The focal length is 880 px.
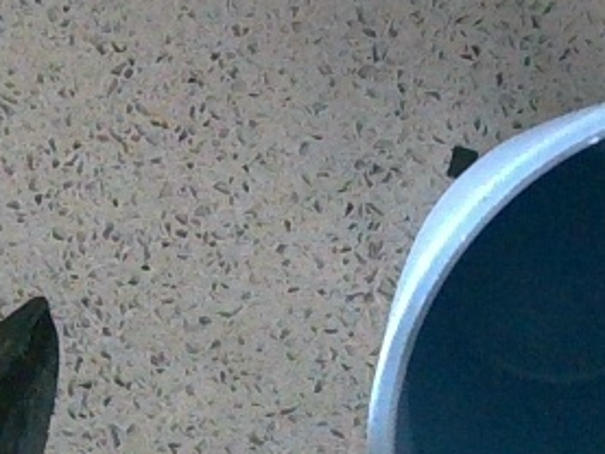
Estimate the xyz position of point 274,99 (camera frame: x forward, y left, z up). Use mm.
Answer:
(196, 6, 29)

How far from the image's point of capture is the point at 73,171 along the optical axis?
201 mm

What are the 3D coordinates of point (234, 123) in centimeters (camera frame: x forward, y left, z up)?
(19.7, 1.5, 2.4)

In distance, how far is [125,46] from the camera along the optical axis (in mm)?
198

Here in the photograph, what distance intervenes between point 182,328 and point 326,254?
0.037 m

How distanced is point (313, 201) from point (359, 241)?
0.044 feet

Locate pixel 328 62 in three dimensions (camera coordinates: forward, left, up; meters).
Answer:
(0.194, -0.006, 0.037)

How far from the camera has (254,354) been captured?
0.201 metres

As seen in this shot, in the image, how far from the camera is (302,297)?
0.199m

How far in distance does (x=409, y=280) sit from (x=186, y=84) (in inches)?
4.50

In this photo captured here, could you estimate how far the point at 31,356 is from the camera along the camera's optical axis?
0.309ft

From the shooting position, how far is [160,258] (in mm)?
201

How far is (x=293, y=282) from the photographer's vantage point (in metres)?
0.199

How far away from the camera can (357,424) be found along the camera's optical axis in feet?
0.658

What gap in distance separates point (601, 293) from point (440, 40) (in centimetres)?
6.6

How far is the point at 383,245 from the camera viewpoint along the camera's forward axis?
0.196m

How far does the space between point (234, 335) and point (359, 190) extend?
0.142 ft

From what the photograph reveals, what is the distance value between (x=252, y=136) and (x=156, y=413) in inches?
2.64
